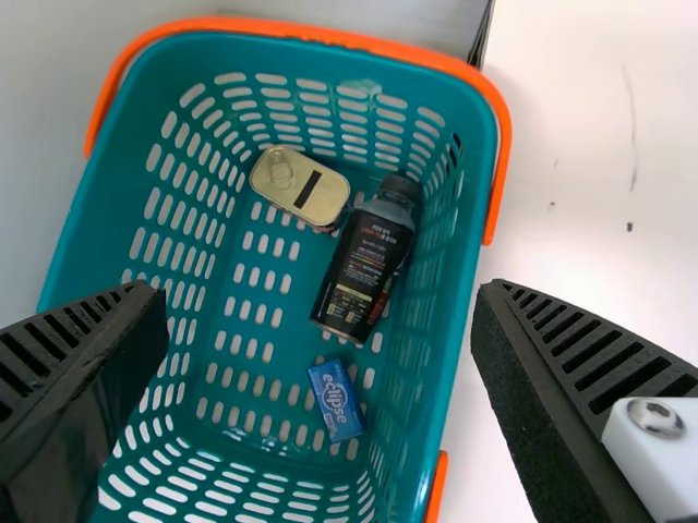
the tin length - 10.2 cm
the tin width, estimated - 5.8 cm
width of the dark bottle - 6.3 cm
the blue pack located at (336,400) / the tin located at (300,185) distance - 21.6 cm
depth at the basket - 27.4 cm
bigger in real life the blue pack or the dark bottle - the dark bottle
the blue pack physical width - 3.6 cm
